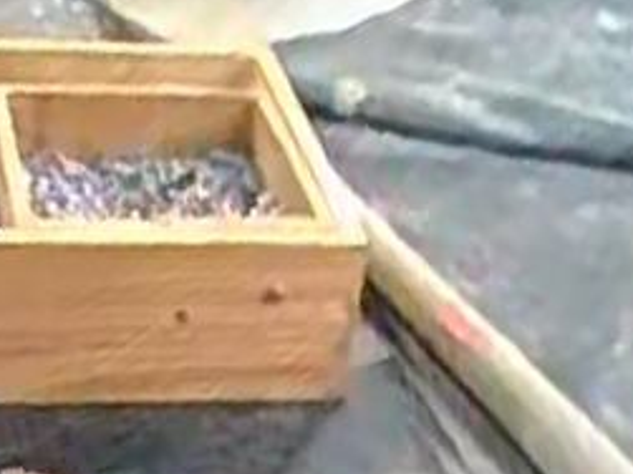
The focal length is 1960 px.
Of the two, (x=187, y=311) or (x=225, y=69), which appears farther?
(x=225, y=69)

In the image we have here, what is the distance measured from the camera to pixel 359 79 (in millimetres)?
1130

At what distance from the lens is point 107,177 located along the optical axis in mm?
913

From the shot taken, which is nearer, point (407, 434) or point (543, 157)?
point (407, 434)

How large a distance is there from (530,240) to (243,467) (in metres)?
0.250

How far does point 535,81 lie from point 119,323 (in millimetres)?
482

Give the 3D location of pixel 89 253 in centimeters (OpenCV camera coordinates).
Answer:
(-9.2, 0.7, 79.4)

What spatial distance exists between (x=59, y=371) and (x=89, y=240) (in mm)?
67

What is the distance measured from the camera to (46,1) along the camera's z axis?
4.073 feet

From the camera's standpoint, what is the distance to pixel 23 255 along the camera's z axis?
783 mm

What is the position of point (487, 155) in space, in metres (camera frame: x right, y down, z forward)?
(0.096, -0.046, 1.110)

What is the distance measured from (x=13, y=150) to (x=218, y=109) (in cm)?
11.7

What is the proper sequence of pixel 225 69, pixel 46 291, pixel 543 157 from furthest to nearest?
pixel 543 157, pixel 225 69, pixel 46 291

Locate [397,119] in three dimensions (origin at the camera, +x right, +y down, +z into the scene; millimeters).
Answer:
(45, -67, 1117)

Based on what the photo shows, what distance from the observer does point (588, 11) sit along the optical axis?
1.304 meters

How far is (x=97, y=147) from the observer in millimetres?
916

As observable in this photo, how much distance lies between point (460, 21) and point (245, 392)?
1.491 ft

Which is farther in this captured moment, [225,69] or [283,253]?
[225,69]

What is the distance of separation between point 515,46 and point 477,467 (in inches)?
18.61

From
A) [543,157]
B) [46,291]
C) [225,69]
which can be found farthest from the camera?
[543,157]

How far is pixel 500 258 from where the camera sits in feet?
3.334

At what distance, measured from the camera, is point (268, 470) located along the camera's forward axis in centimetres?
84.7

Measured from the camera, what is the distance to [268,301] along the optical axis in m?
0.837
